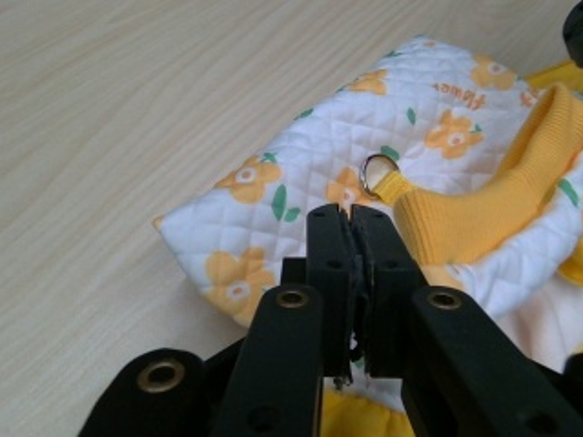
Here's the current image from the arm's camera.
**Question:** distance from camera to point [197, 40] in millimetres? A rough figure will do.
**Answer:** 254 mm

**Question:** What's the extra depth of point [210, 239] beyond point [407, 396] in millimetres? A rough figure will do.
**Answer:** 74 mm

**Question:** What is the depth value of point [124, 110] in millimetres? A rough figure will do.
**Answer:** 222 mm

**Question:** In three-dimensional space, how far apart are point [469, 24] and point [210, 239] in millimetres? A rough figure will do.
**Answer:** 253 mm

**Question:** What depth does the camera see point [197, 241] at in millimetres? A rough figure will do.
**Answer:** 148 mm

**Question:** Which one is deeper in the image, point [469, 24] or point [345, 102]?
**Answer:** point [469, 24]

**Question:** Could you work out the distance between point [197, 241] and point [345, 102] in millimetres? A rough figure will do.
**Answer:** 97 mm

